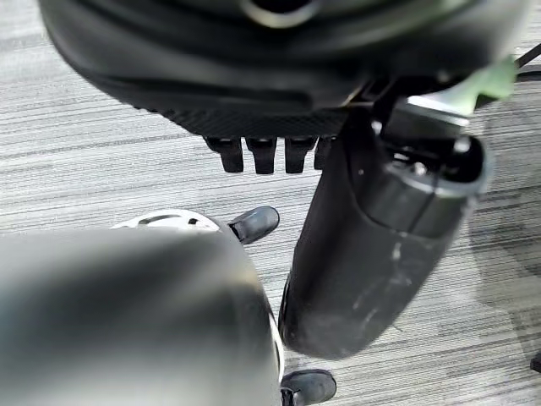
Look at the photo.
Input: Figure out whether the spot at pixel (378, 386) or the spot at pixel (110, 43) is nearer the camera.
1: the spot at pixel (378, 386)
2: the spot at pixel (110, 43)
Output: 2
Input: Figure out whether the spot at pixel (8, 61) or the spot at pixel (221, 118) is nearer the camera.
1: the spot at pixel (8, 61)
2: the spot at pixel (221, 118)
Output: 2
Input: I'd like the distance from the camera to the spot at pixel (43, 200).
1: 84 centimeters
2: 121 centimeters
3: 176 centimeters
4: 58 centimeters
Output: 4
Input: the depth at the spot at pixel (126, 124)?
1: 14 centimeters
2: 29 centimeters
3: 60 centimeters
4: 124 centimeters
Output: 3
